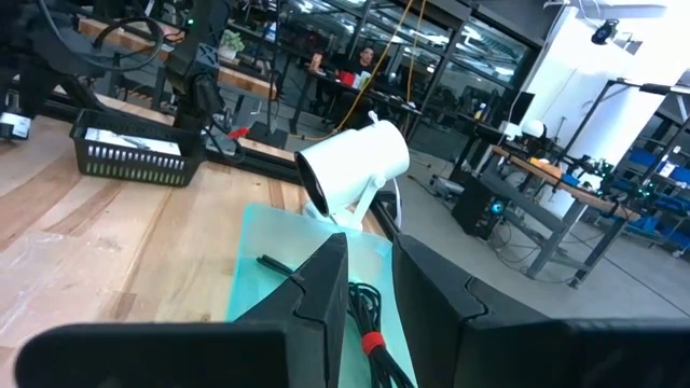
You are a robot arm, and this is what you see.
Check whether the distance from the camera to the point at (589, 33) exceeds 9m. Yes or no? No.
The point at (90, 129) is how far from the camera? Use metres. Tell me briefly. That's 0.5m.
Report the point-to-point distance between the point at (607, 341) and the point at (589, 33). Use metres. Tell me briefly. I'd say 5.7m.
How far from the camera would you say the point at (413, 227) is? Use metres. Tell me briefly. 2.9m or so.
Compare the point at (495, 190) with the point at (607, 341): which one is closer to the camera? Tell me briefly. Should be the point at (607, 341).
